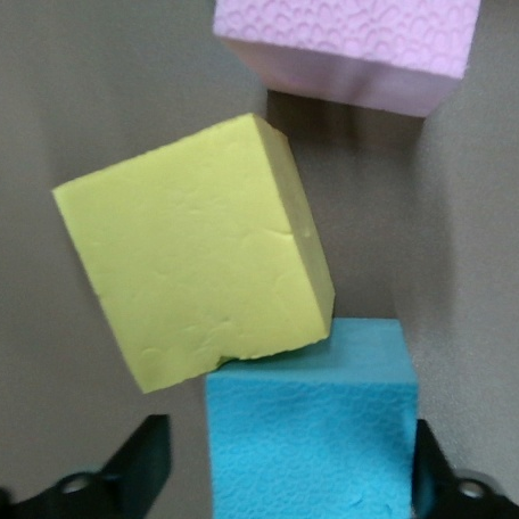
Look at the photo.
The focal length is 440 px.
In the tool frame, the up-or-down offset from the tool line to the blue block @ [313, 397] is 3.3cm up.
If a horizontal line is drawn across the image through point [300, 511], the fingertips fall above it.
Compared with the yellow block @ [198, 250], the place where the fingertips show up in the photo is lower.
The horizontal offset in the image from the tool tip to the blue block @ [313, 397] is 1.0cm to the right.
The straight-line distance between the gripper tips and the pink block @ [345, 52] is 13.2cm.
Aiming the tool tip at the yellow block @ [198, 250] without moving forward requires 2.1cm to the left and 7.3cm up.
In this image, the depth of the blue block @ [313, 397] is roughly 12.2cm.
